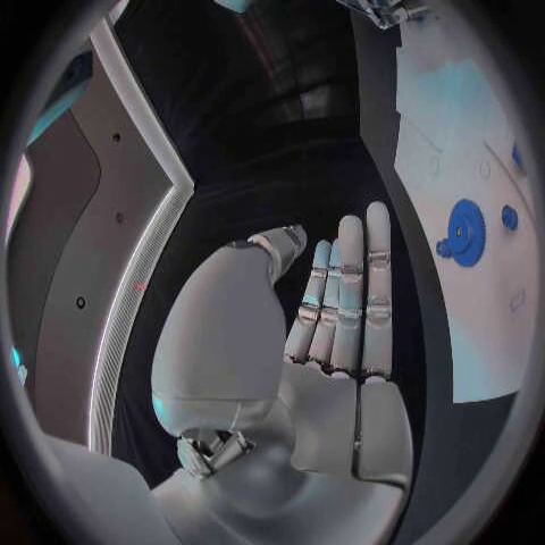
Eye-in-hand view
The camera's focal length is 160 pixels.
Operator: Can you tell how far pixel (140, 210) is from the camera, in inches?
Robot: about 43.1 inches
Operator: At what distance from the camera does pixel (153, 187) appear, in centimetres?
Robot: about 119.4 centimetres
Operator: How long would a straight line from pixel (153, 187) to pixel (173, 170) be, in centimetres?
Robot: about 26.9 centimetres
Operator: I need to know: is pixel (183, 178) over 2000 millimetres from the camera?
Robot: no
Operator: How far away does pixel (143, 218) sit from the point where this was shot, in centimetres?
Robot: about 111.8 centimetres
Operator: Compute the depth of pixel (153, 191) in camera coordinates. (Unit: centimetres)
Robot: about 119.2 centimetres
